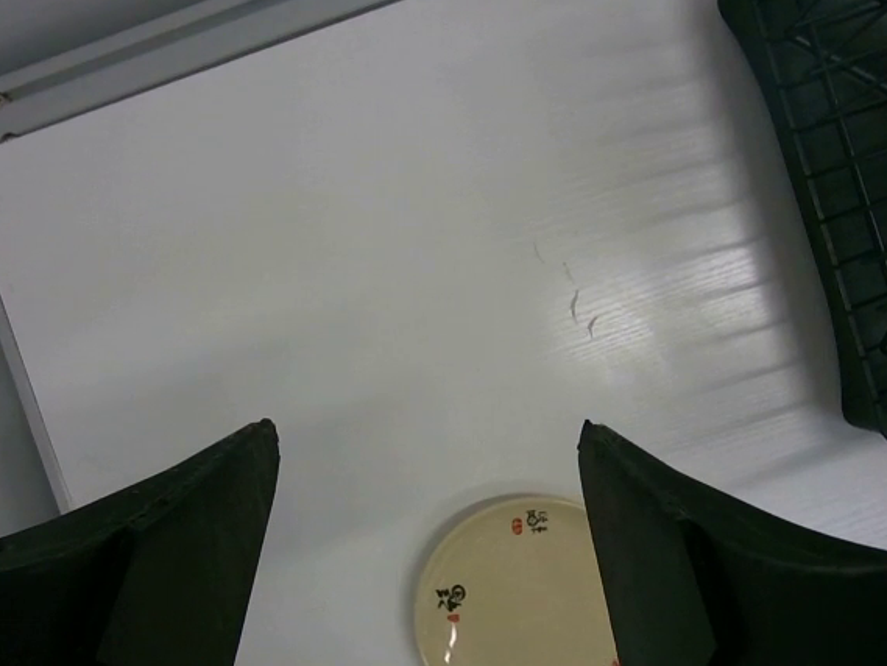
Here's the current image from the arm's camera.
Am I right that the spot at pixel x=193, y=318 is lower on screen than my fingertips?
No.
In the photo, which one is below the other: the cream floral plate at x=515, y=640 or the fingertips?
The cream floral plate at x=515, y=640.
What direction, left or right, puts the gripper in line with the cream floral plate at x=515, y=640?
Right.
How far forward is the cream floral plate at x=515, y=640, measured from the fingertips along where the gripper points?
3.1 cm.
